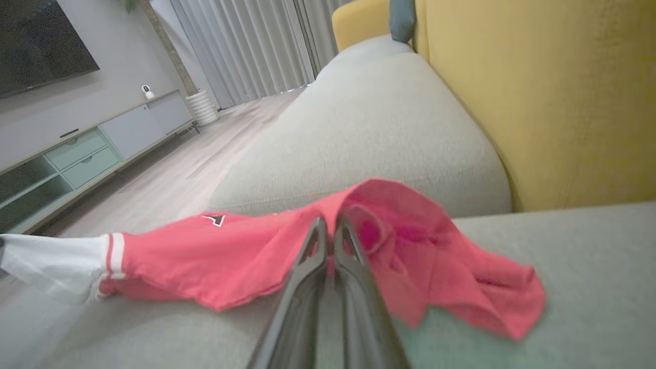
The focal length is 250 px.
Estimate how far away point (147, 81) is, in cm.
266.4
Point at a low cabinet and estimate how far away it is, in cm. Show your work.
Location: (76, 154)
Endpoints: (74, 131), (100, 182)
Size in pixels = √((100 − 74)² + (182 − 131)²) = 57 px
True size ≈ 38.9 cm
Depth = focal length × true size / size in pixels = 250 × 38.9 / 57 = 170.6 cm
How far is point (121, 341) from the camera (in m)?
0.21
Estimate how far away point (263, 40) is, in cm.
316.8
